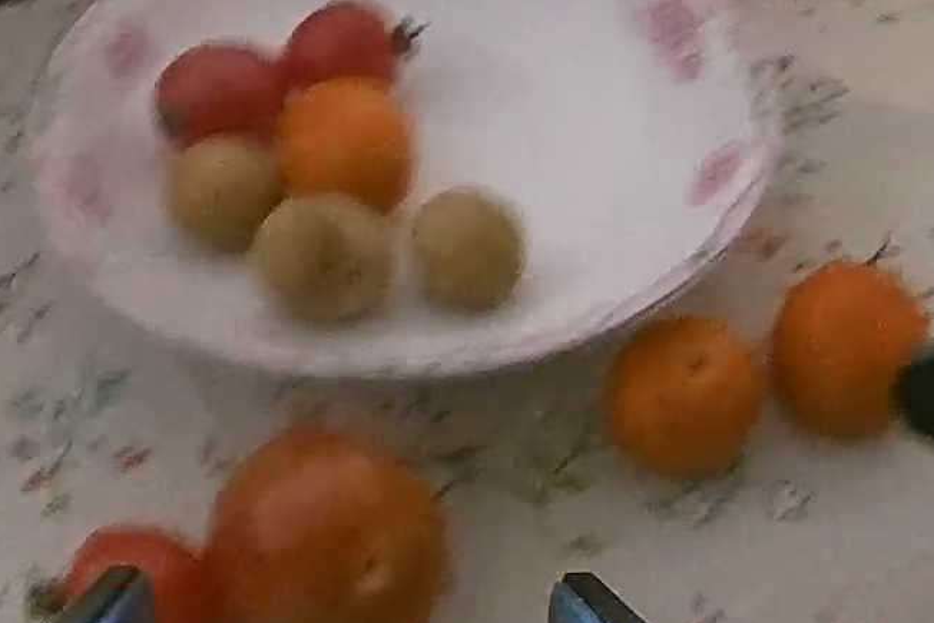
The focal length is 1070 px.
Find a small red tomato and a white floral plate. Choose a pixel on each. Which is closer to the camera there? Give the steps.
Small red tomato: at (221, 88), depth ≈ 25.6 cm
White floral plate: at (588, 80), depth ≈ 28.2 cm
Depths: 25.6 < 28.2
Answer: small red tomato
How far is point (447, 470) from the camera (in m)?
0.222
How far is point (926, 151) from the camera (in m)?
0.269
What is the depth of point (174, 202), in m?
0.243
